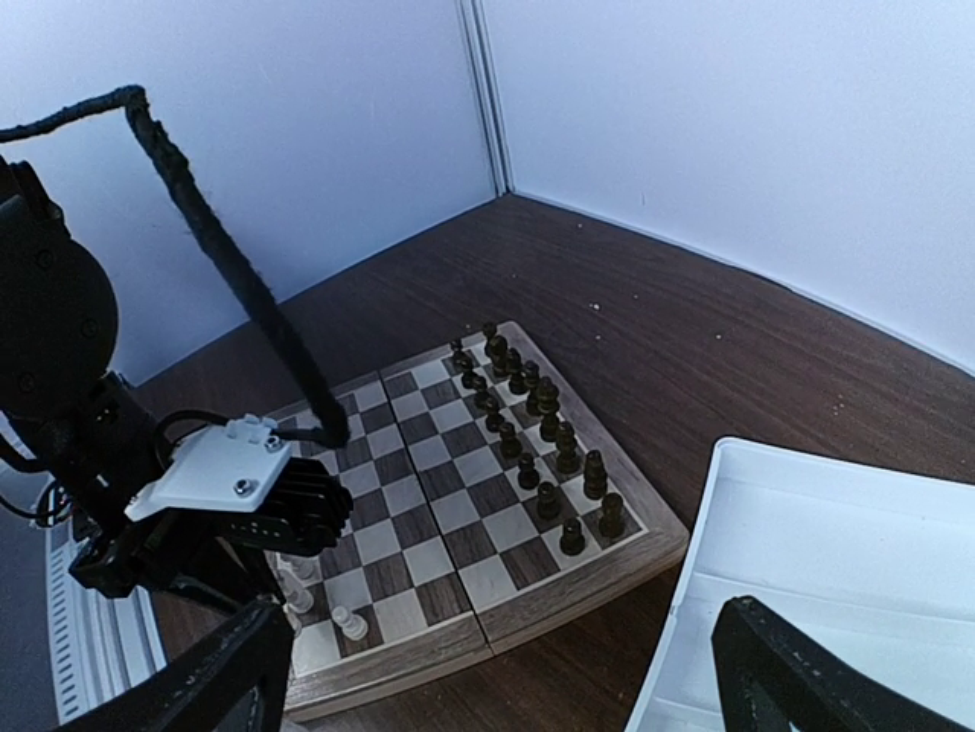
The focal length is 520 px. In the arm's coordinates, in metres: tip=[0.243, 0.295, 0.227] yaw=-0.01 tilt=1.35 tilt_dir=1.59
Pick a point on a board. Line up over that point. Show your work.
Board: pixel (451, 568)
Spot straight below the gripper: below the picture
Offset right in the picture ~ -0.062 m
Offset up in the picture ~ 0.131 m
Picture right, in the arm's axes = (cos(yaw), sin(yaw)) = (cos(-0.01), sin(-0.01)) = (1.000, -0.010)
Picture up, in the arm's axes = (-sin(yaw), cos(yaw)) = (0.010, 1.000)
Move = offset right * picture right + offset up * picture up = -0.062 * (1.000, -0.010) + 0.131 * (0.010, 1.000) = (-0.061, 0.132) m
Target = tip + move = (0.243, 0.295) + (-0.061, 0.132) = (0.182, 0.427) m
Distance to move = sqrt((-0.061)**2 + 0.132**2) = 0.145 m
Already lined up (within 0.02 m)? 0.145 >= 0.02, so no
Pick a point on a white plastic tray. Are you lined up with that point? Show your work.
White plastic tray: pixel (858, 552)
Spot straight below the gripper: below the picture
Offset right in the picture ~ 0.214 m
Offset up in the picture ~ 0.102 m
Picture right, in the arm's axes = (cos(yaw), sin(yaw)) = (cos(-0.01), sin(-0.01)) = (1.000, -0.010)
Picture up, in the arm's axes = (-sin(yaw), cos(yaw)) = (0.010, 1.000)
Move = offset right * picture right + offset up * picture up = 0.214 * (1.000, -0.010) + 0.102 * (0.010, 1.000) = (0.215, 0.100) m
Target = tip + move = (0.243, 0.295) + (0.215, 0.100) = (0.458, 0.395) m
Distance to move = sqrt(0.215**2 + 0.100**2) = 0.237 m
Lined up (within 0.02 m)? 0.237 >= 0.02, so no
